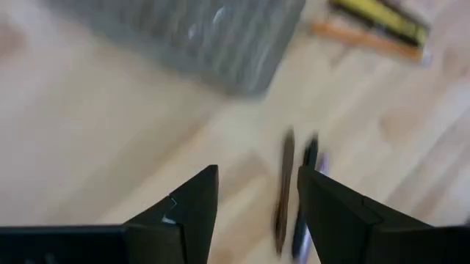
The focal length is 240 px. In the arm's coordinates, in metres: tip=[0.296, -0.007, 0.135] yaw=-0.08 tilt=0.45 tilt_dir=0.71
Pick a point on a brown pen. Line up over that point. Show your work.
Brown pen: at (285, 183)
Where the gripper would land: (205, 149)
Offset right in the picture ~ 0.087 m
Offset up in the picture ~ -0.040 m
Picture right, in the arm's axes = (cos(yaw), sin(yaw)) = (cos(-0.08), sin(-0.08)) = (0.997, -0.080)
Picture up, in the arm's axes = (-sin(yaw), cos(yaw)) = (0.080, 0.997)
Move = offset right * picture right + offset up * picture up = 0.087 * (0.997, -0.080) + (-0.040) * (0.080, 0.997) = (0.084, -0.047) m
Goal = tip + move = (0.296, -0.007) + (0.084, -0.047) = (0.380, -0.054) m
Length of the move = sqrt(0.084**2 + (-0.047)**2) = 0.096 m
Lined up before moving (within 0.02 m)? 0.096 >= 0.02, so no
